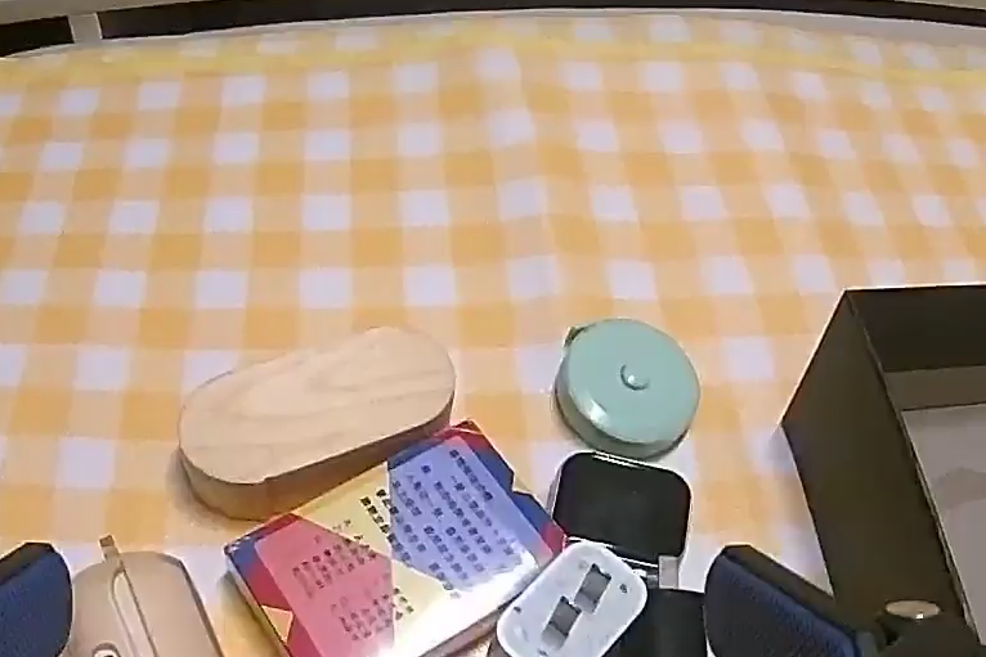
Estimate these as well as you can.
Query: Using screen coordinates where y increases downward, is the dy needed to move a cursor from the mint round tape measure to the black smartwatch negative or positive? Format: JSON
Result: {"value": "positive"}
Query: Scanning sideways across the image, starting from which edge, right or left, would the yellow checked cloth located at (261,188) turn up later? Format: JSON
Result: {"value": "right"}
Query: For the wooden oval case located at (316,419) to be kept by the crop, which half of the frame should be trimmed off, right or left? Format: JSON
Result: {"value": "right"}
Query: Which way should I slide the crop box to centre the yellow checked cloth located at (261,188), right or left? Format: JSON
Result: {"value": "left"}
